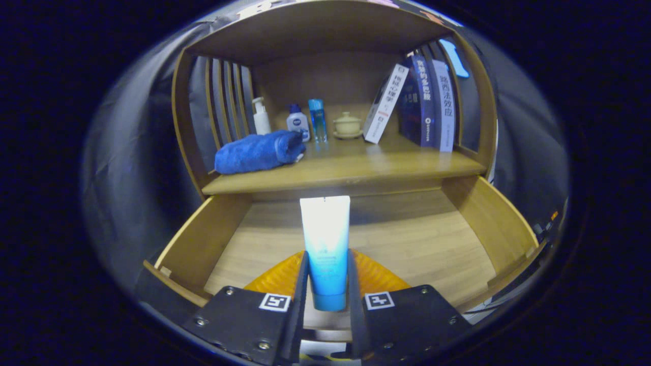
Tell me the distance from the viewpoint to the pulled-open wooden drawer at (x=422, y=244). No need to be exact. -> 9 inches
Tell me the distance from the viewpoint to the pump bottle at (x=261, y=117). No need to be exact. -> 15 inches
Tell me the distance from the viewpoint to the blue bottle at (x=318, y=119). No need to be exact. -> 16 inches
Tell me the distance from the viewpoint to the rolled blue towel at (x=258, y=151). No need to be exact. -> 10 inches
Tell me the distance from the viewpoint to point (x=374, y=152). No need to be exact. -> 12 inches
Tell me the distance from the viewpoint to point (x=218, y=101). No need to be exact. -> 10 inches
